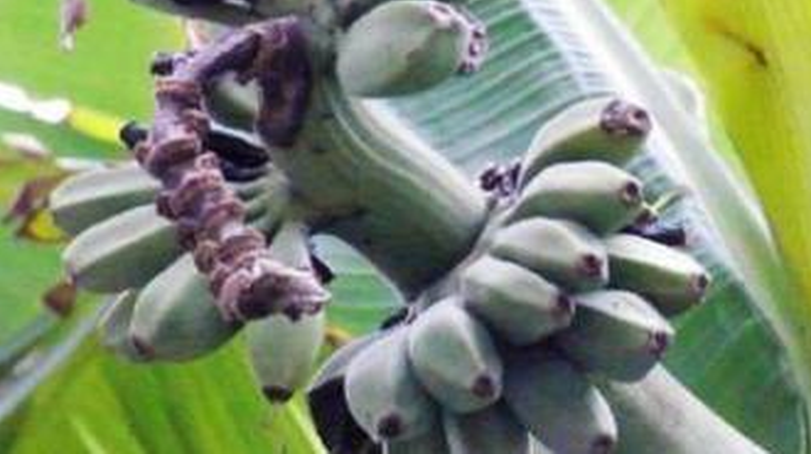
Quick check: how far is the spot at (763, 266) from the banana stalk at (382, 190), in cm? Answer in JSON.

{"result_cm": 53}

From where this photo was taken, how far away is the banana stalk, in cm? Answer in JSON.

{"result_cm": 163}

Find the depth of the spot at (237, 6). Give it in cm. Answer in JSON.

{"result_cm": 160}

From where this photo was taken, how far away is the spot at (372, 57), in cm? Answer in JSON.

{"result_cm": 156}

